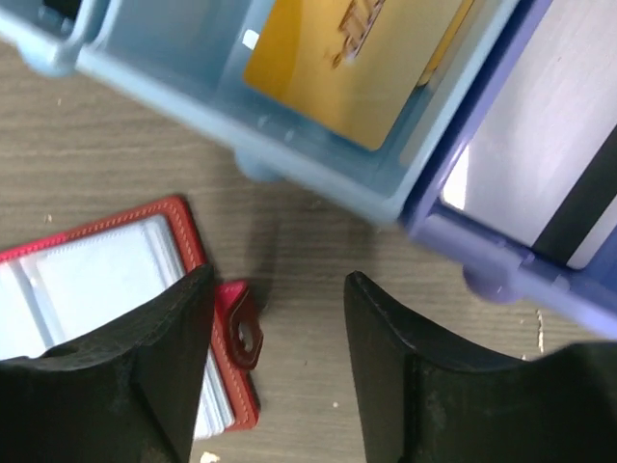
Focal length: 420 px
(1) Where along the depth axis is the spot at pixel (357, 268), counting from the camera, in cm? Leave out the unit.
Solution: 16.5
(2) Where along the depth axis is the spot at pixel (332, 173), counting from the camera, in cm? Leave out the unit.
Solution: 8.4
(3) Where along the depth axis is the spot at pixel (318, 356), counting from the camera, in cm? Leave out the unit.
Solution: 17.4
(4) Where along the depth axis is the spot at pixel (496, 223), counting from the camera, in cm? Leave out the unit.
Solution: 13.9
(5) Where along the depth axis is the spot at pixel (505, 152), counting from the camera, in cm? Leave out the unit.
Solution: 13.5
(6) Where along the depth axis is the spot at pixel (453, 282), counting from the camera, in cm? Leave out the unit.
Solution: 16.2
